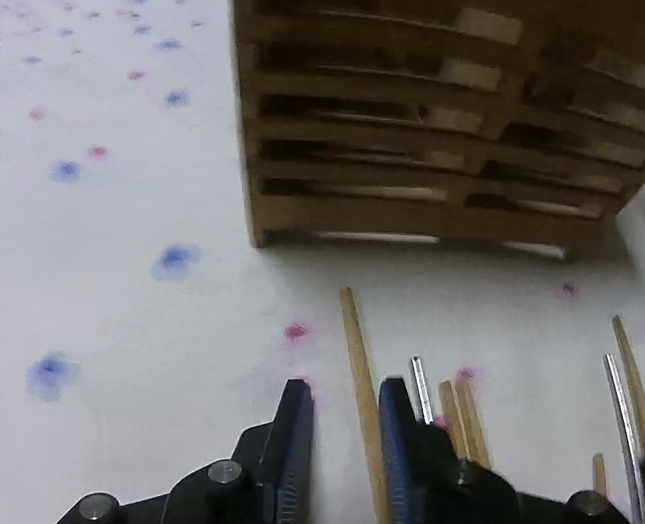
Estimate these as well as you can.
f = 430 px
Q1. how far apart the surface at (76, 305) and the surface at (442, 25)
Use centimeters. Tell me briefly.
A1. The real-world distance between the surface at (76, 305) and the surface at (442, 25) is approximately 14.1 cm.

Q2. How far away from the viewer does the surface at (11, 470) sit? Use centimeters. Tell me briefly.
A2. In this image, the depth of the surface at (11, 470) is roughly 9.9 cm.

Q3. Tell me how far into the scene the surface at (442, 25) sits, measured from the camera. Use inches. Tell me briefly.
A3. The estimated depth of the surface at (442, 25) from the camera is 3.4 in.

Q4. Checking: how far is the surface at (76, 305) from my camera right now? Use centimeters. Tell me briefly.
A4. Looking through the camera, the surface at (76, 305) is about 13.4 cm away.

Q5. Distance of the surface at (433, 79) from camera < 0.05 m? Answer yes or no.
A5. No.

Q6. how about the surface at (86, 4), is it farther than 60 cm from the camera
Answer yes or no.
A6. No.

